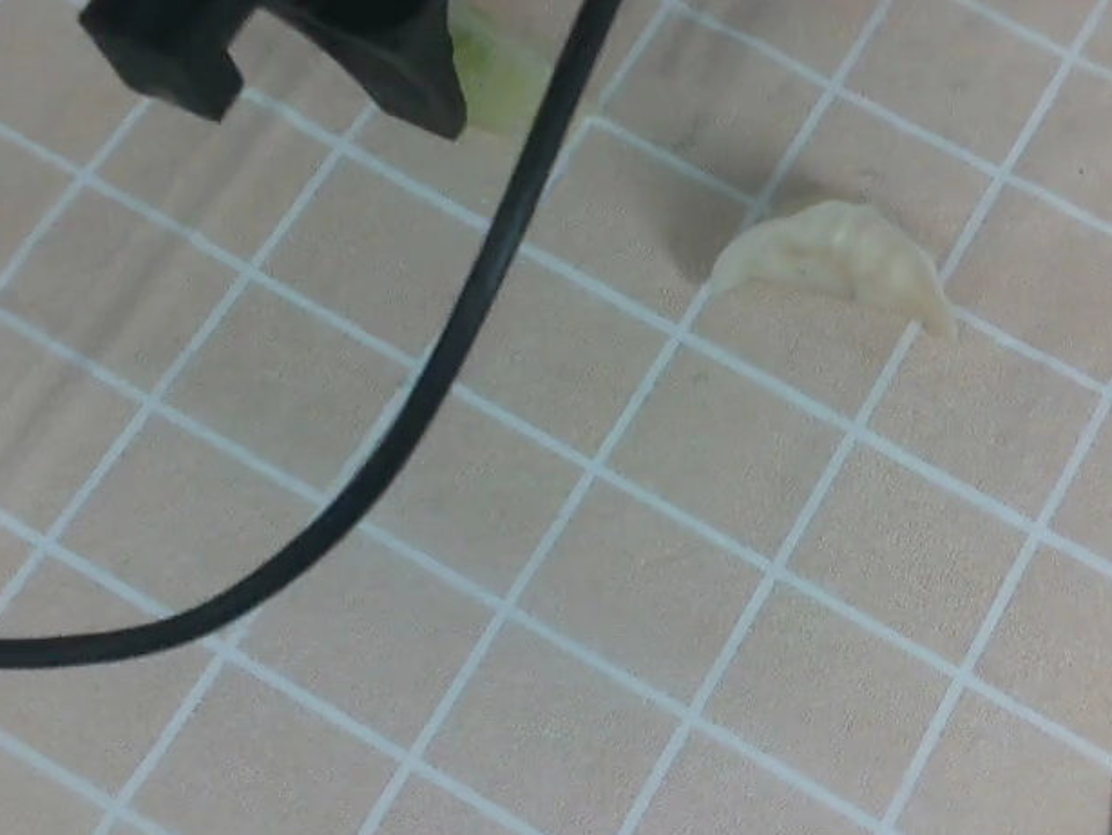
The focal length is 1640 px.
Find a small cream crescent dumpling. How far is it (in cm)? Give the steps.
Location: (830, 250)
Edge pixels: (738, 237), (937, 276)
Size in pixels = sqrt((937 - 738)^2 + (276 - 237)^2) = 203 px
Real size ≈ 4.7 cm
Depth = focal length * real size / size in pixels = 1640 * 4.7 / 203 = 38.0 cm
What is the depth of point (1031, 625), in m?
0.377
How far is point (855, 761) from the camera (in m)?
0.366
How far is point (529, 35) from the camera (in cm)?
42.4
